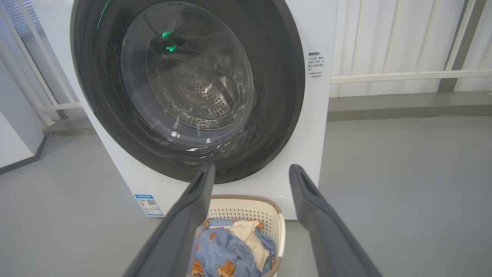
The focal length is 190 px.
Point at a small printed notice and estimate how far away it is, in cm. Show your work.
Pixel: (315, 70)
Endpoints: (315, 52), (315, 78)
Size in pixels = 78 − 52 = 26 px
Real size ≈ 4.7 cm
Depth = focal length × real size / size in pixels = 190 × 4.7 / 26 = 34.3 cm
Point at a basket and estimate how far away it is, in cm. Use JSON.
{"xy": [248, 208], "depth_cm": 55.5}
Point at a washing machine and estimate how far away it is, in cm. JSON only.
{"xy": [198, 74], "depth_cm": 43.9}
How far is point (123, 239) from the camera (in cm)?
61.5
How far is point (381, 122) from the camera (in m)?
1.092
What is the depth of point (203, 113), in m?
0.488
